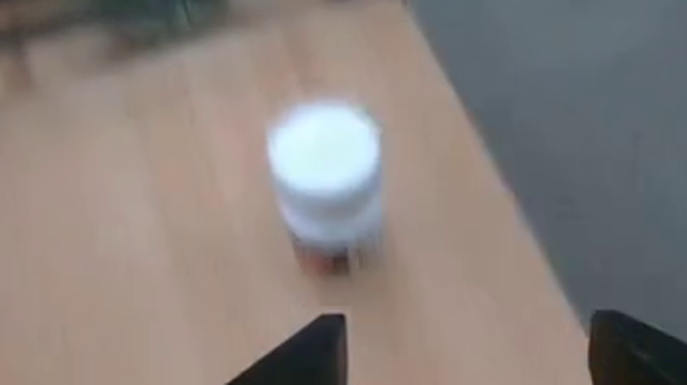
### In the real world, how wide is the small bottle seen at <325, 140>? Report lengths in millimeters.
31 millimeters

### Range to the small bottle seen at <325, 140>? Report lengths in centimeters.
19.7 centimeters

